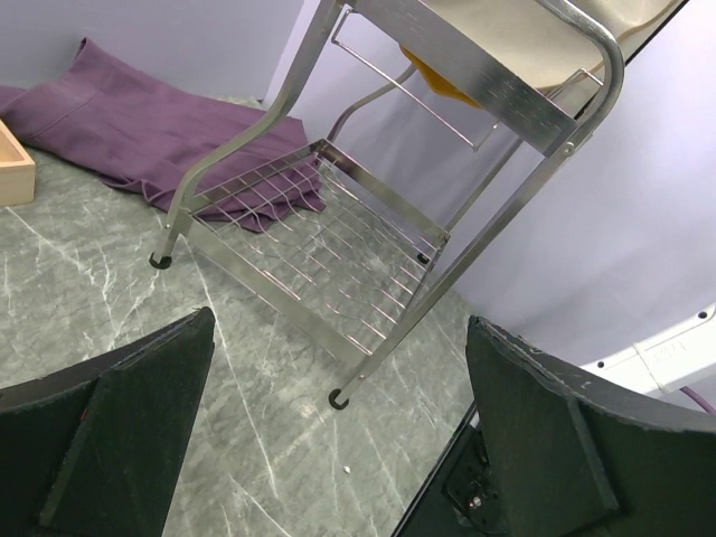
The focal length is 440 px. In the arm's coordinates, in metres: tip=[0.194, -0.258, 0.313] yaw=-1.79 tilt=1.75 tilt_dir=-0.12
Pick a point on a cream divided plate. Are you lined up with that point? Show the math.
Cream divided plate: at (526, 38)
Where the gripper would land if it went straight down: below the image
Offset right in the image ≈ 0.080 m
Offset up in the image ≈ 0.223 m
Image right, in the arm's axes = (cos(yaw), sin(yaw)) = (cos(-1.79), sin(-1.79)) = (-0.217, -0.976)
Image up, in the arm's axes = (-sin(yaw), cos(yaw)) = (0.976, -0.217)
Move = offset right × image right + offset up × image up = 0.080 × (-0.217, -0.976) + 0.223 × (0.976, -0.217) = (0.200, -0.126) m
Target = tip + move = (0.194, -0.258) + (0.200, -0.126) = (0.394, -0.384) m
Length of the move = √(0.200² + (-0.126)²) = 0.236 m
Lined up (within 0.02 m)? 0.236 ≥ 0.02, so no
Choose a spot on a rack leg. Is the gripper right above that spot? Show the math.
Rack leg: at (550, 165)
Where the gripper would land if it went straight down: below the image
Offset right in the image ≈ 0.131 m
Offset up in the image ≈ 0.175 m
Image right, in the arm's axes = (cos(yaw), sin(yaw)) = (cos(-1.79), sin(-1.79)) = (-0.217, -0.976)
Image up, in the arm's axes = (-sin(yaw), cos(yaw)) = (0.976, -0.217)
Move = offset right × image right + offset up × image up = 0.131 × (-0.217, -0.976) + 0.175 × (0.976, -0.217) = (0.142, -0.166) m
Target = tip + move = (0.194, -0.258) + (0.142, -0.166) = (0.336, -0.424) m
Length of the move = √(0.142² + (-0.166)²) = 0.218 m
Lined up (within 0.02 m)? 0.218 ≥ 0.02, so no
